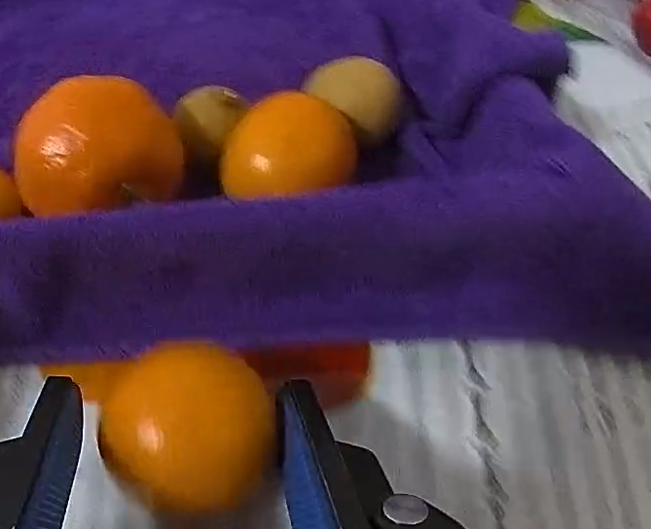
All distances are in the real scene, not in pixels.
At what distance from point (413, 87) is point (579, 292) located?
0.089 m

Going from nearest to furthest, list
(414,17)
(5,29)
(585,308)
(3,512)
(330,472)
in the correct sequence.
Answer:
(3,512), (330,472), (585,308), (414,17), (5,29)

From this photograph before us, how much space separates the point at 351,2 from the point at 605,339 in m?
0.162

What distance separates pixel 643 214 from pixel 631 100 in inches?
3.70

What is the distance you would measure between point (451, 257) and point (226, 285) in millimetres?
47

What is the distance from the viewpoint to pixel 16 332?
0.415 feet

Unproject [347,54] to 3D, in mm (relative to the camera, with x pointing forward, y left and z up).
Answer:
(203, -10, 73)

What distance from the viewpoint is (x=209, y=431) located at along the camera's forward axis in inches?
3.96

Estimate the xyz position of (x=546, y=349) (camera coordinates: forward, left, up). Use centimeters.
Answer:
(13.9, -5.5, -2.1)

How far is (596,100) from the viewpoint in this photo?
0.652 ft

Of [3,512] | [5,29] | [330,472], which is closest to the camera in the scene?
[3,512]

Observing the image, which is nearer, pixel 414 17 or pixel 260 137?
pixel 260 137

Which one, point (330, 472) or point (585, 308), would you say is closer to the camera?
point (330, 472)

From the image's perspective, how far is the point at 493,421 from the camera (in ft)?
0.422

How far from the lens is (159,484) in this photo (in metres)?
0.099

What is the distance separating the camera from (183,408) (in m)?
0.102

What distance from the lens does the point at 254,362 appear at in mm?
136

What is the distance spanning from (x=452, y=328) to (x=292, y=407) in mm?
48

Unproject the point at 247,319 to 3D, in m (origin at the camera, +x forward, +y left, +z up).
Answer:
(0.131, 0.017, -0.012)

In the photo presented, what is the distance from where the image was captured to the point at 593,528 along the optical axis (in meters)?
0.112

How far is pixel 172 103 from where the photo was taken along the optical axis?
19.2 centimetres

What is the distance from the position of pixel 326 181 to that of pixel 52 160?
0.066 metres
